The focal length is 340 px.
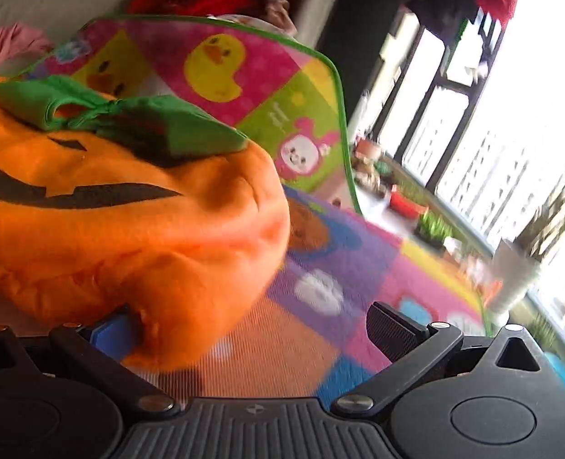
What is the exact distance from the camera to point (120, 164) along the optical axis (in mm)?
209

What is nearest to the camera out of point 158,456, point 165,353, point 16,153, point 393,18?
point 158,456

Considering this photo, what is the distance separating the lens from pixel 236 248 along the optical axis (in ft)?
0.583

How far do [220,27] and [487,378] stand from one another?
0.613 metres

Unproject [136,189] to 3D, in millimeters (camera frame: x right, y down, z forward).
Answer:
(-82, -22, 177)

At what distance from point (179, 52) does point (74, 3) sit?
82.7 centimetres

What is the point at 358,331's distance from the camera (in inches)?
8.91

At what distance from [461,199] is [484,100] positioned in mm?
846

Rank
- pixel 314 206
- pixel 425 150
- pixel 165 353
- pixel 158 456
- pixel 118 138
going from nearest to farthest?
pixel 158 456
pixel 165 353
pixel 118 138
pixel 314 206
pixel 425 150

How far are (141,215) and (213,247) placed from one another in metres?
0.039

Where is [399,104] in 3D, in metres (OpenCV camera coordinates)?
(1.267, -1.318, 3.291)

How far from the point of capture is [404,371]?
0.070 meters

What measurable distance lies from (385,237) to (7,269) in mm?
360

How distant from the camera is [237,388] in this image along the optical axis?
0.152 m

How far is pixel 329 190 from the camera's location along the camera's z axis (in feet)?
2.110

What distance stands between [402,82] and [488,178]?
1.623m

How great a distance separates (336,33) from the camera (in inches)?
37.81

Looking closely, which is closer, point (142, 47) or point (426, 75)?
point (142, 47)

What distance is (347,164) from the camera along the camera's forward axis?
643 millimetres

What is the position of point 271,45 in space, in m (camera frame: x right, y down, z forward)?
(-0.015, -0.315, 0.523)

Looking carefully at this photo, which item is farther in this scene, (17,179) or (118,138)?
(118,138)

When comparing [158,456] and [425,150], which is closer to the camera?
[158,456]

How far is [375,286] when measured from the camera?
284mm
